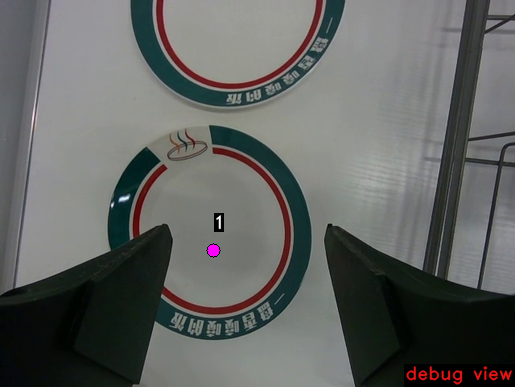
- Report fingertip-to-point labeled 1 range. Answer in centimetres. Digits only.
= 17.0
